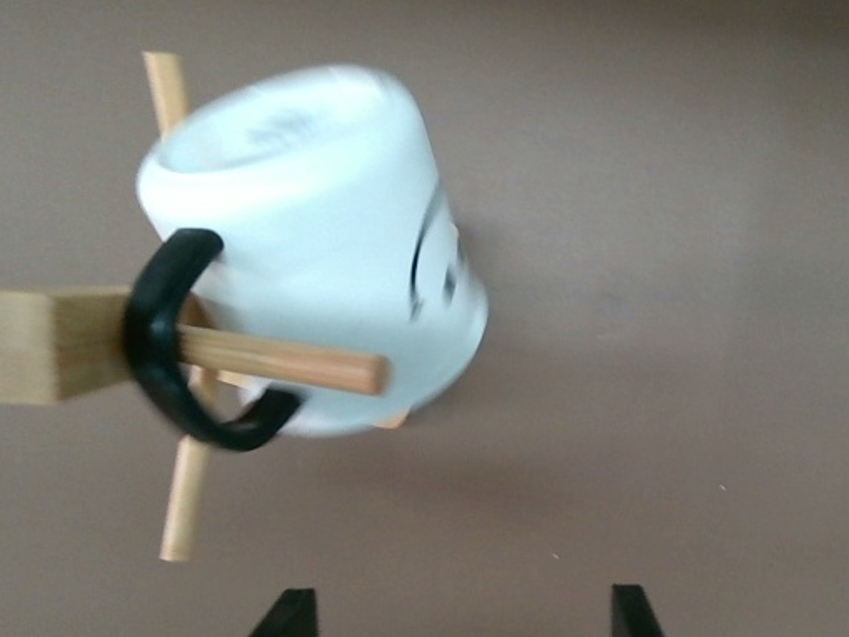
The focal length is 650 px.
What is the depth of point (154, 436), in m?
0.48
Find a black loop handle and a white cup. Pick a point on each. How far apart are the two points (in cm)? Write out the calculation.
Black loop handle: at (180, 260), depth ≈ 16.7 cm
White cup: at (311, 170), depth ≈ 16.9 cm
Gap across the image ≈ 4.1 cm
Depth gap = 16.9 - 16.7 = 0.2 cm
Total distance = sqrt(gap across the image^2 + depth gap^2) = sqrt(4.1^2 + 0.2^2) = 4.1 cm
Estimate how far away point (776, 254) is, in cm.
48.6
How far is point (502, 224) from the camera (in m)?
0.47
